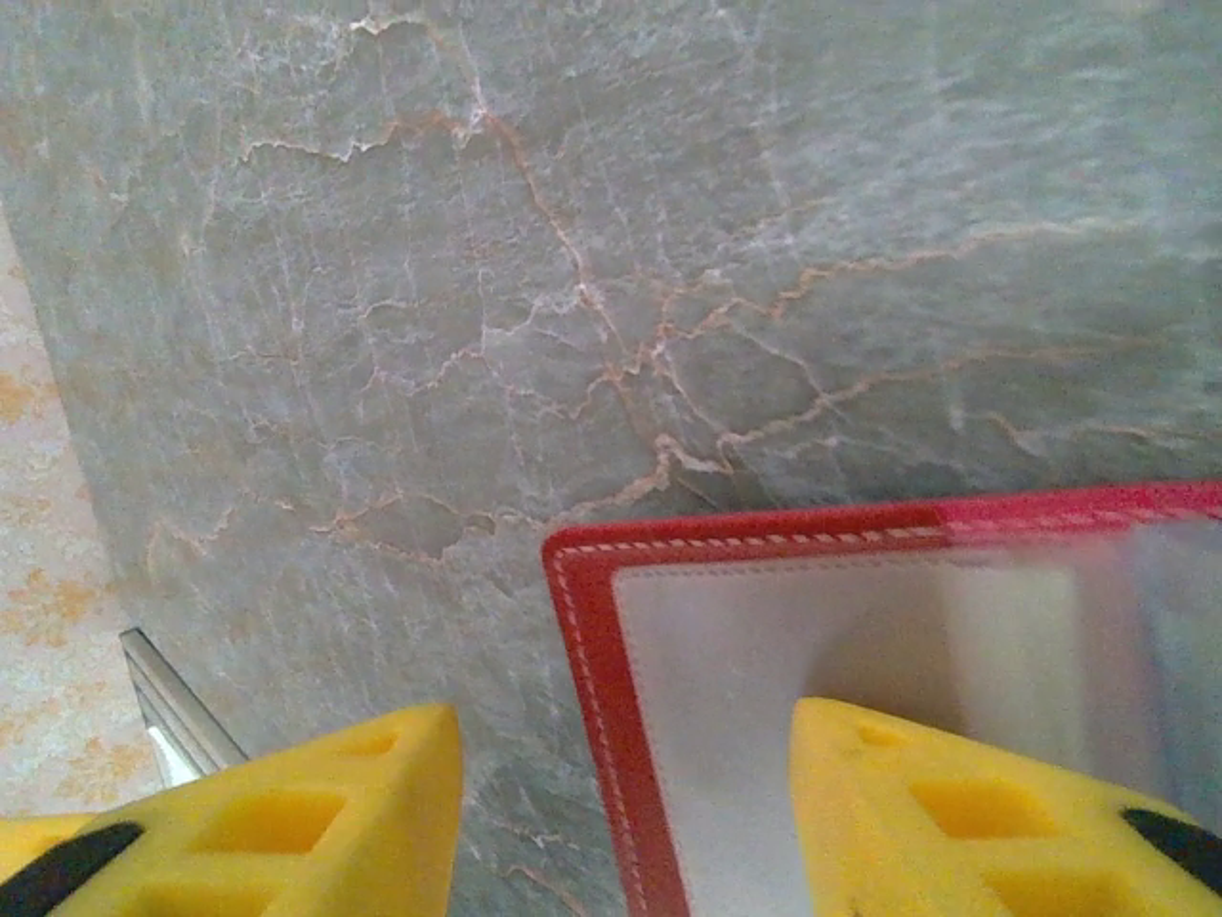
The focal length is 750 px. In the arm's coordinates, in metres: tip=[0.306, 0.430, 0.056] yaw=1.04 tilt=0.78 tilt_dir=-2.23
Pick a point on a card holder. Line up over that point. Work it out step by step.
Card holder: pixel (592, 650)
Going straight down, the gripper lands at: (716, 665)
Offset right in the picture ≈ -0.021 m
Offset up in the picture ≈ -0.005 m, after correcting for the viewing angle (in raw pixels, the point is above the landing spot)
Picture right, in the arm's axes = (cos(yaw), sin(yaw)) = (cos(1.04), sin(1.04)) = (0.506, 0.862)
Picture up, in the arm's axes = (-sin(yaw), cos(yaw)) = (-0.862, 0.506)
Move = offset right × picture right + offset up × picture up = -0.021 × (0.506, 0.862) + (-0.005) × (-0.862, 0.506) = (-0.006, -0.021) m
New position = tip + move = (0.306, 0.430) + (-0.006, -0.021) = (0.300, 0.409) m
Distance to move = √((-0.006)² + (-0.021)²) = 0.022 m
Lined up before the move (within 0.02 m)? 0.022 ≥ 0.02, so no
